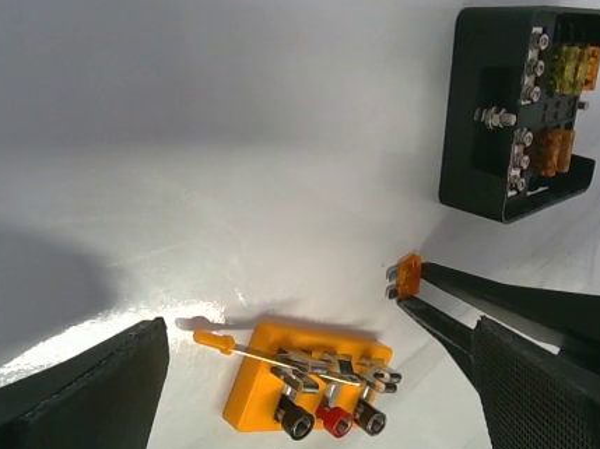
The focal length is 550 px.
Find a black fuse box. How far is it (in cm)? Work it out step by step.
Position in the image: (525, 60)
Edge pixels: (520, 218), (542, 7)
Span in the image = √((542 - 520)² + (218 - 7)²) = 212 px
Actual span ≈ 8.7 cm
Distance from the camera = focal length × actual span / span in the image = 550 × 8.7 / 212 = 22.6 cm
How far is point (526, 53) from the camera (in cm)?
21.2
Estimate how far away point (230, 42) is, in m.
0.158
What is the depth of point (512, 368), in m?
0.119
